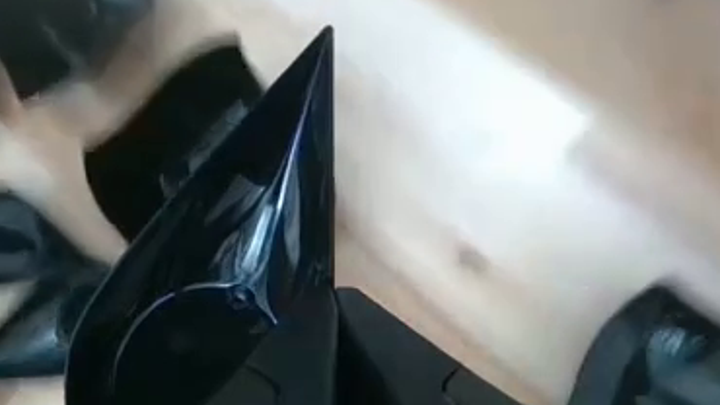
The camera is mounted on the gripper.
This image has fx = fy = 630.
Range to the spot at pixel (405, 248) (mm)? Approximately 256 mm.
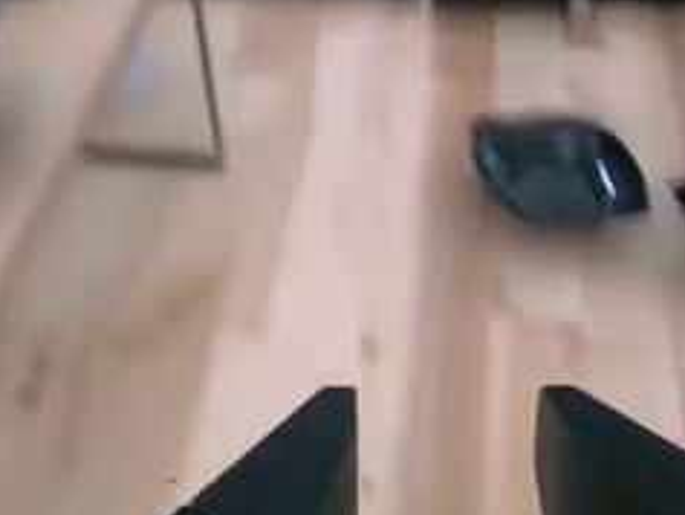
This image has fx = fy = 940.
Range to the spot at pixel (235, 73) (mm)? Approximately 623 mm.
